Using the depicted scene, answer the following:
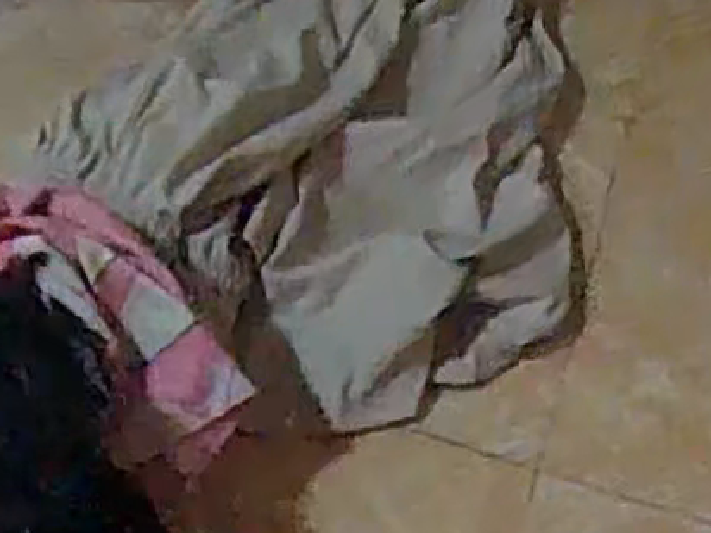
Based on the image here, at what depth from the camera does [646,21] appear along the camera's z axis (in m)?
0.910

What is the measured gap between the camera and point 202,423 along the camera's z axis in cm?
62.8

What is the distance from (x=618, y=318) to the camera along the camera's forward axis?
0.761m

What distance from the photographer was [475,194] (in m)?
0.801

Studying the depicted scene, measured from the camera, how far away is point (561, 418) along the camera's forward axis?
2.336 ft

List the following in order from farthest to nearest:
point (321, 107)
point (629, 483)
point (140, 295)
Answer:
point (321, 107) → point (629, 483) → point (140, 295)

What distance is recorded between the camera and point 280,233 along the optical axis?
2.408 ft

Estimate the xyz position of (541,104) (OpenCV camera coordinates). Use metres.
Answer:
(0.131, -0.114, 0.850)

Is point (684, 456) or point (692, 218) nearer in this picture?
point (684, 456)

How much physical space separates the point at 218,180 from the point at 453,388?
187 millimetres

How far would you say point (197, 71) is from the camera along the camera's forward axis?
76.6 centimetres

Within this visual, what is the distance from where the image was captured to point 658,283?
2.554 ft

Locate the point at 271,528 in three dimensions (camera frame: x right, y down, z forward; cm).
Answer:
(-4.6, 14.5, 65.9)

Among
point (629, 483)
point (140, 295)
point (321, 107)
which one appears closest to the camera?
point (140, 295)

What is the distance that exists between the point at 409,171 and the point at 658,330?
0.619ft

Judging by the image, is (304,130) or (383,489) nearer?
(383,489)

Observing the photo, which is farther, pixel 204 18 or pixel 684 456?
pixel 204 18

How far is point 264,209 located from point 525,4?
11.67 inches

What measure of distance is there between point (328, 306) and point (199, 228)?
8.9 cm

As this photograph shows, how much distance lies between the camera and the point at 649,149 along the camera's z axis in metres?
0.840

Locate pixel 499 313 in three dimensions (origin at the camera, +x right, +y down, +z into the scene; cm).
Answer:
(8.8, 2.9, 73.5)

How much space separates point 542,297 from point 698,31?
0.294 metres

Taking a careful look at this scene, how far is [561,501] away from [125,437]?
249 mm
